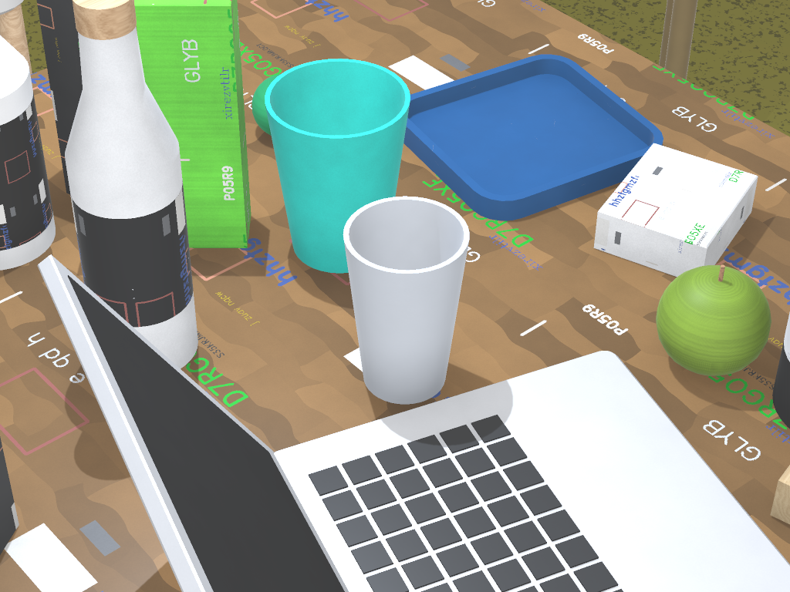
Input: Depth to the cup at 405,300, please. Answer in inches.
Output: ~33.0 inches
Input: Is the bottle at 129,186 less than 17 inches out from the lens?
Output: No
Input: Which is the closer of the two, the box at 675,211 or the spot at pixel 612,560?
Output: The spot at pixel 612,560
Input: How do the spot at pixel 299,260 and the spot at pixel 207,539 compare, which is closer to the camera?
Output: The spot at pixel 207,539
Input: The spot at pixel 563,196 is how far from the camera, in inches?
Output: ~41.0 inches
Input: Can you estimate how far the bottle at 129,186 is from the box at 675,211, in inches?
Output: ~13.8 inches
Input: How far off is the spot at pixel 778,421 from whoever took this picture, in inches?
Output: ~35.0 inches
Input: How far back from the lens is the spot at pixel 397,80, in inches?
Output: ~37.6 inches
